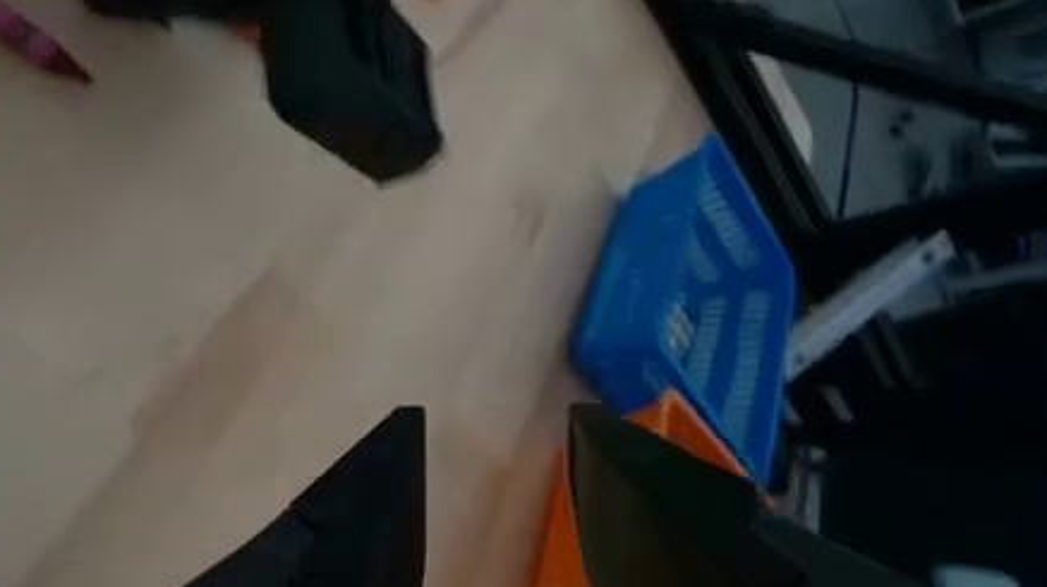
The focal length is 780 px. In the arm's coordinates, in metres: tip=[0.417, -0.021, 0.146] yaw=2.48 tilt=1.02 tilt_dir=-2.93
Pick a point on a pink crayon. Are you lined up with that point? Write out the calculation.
Pink crayon: pixel (10, 32)
Spot straight below the gripper: (75, 510)
Offset right in the image ≈ -0.042 m
Offset up in the image ≈ 0.126 m
Image right, in the arm's axes = (cos(yaw), sin(yaw)) = (cos(2.48), sin(2.48)) = (-0.789, 0.614)
Image up, in the arm's axes = (-sin(yaw), cos(yaw)) = (-0.614, -0.789)
Move = offset right × image right + offset up × image up = -0.042 × (-0.789, 0.614) + 0.126 × (-0.614, -0.789) = (-0.044, -0.125) m
New position = tip + move = (0.417, -0.021) + (-0.044, -0.125) = (0.373, -0.146) m
Distance to move = √((-0.044)² + (-0.125)²) = 0.133 m
Lined up (within 0.02 m)? 0.133 ≥ 0.02, so no
